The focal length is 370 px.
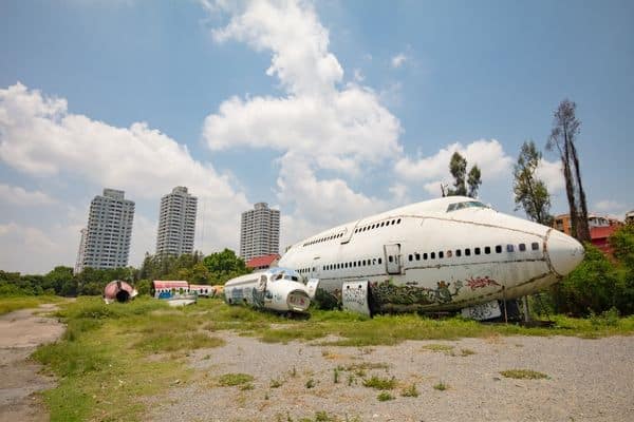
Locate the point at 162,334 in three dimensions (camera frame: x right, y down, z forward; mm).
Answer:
(-7982, 6402, 18984)

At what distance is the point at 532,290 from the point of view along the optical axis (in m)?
19.5

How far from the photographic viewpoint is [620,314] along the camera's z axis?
22.3m

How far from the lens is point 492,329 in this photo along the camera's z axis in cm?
1775

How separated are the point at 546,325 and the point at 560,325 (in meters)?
1.28

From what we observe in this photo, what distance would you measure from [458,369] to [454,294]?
1131 cm

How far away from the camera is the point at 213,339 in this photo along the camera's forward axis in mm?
17562

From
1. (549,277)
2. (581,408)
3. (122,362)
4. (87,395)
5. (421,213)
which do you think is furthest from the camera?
(421,213)

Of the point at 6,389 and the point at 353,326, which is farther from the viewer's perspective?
the point at 353,326

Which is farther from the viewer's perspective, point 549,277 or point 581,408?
point 549,277

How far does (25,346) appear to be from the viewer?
57.8 feet

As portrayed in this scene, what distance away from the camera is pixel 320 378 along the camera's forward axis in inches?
385

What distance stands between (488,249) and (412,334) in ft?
22.5

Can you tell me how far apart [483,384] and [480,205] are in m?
16.3

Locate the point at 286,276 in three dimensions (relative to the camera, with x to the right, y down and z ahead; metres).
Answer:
(-2.38, 5.22, 29.09)

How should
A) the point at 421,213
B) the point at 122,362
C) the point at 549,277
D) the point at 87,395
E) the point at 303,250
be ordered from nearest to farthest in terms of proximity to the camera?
the point at 87,395 < the point at 122,362 < the point at 549,277 < the point at 421,213 < the point at 303,250

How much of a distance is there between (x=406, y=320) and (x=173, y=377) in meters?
14.2

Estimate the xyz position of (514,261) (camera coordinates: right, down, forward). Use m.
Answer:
(10.20, 2.60, 19.06)

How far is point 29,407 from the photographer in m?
8.30

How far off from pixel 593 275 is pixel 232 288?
29.2 meters

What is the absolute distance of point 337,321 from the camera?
974 inches

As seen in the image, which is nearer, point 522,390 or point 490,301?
point 522,390

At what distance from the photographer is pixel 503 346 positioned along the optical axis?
44.8 feet
